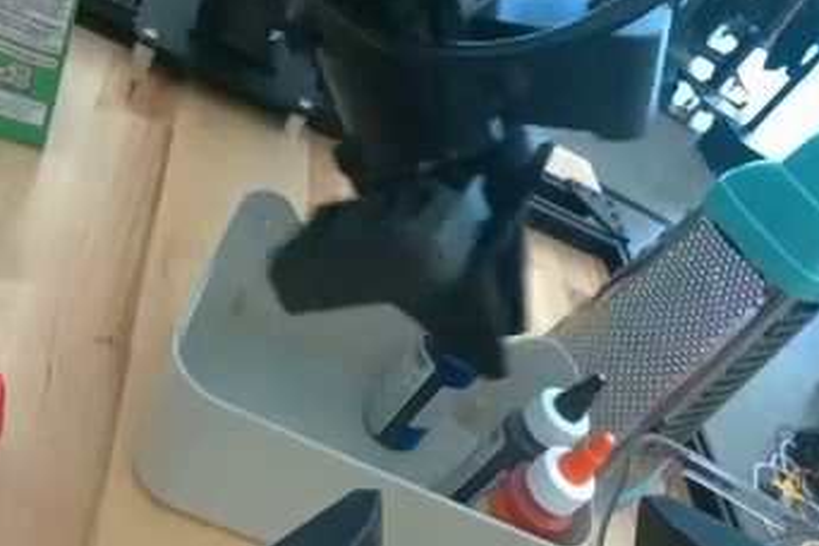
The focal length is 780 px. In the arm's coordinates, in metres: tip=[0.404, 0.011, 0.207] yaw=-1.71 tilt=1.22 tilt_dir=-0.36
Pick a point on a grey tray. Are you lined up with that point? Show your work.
Grey tray: pixel (267, 468)
Where the gripper would land if lowered straight down: below the picture
Gap right in the picture ≈ 0.003 m
Gap up in the picture ≈ 0.129 m
Picture right, in the arm's axes = (cos(yaw), sin(yaw)) = (cos(-1.71), sin(-1.71)) = (-0.139, -0.990)
Picture up, in the arm's axes = (-sin(yaw), cos(yaw)) = (0.990, -0.139)
Move = gap right × picture right + gap up × picture up = 0.003 × (-0.139, -0.990) + 0.129 × (0.990, -0.139) = (0.127, -0.021) m
Goal = tip + move = (0.404, 0.011) + (0.127, -0.021) = (0.531, -0.010) m
Length of the move = √(0.127² + (-0.021)²) = 0.129 m
Lined up (within 0.02 m)? 0.129 ≥ 0.02, so no
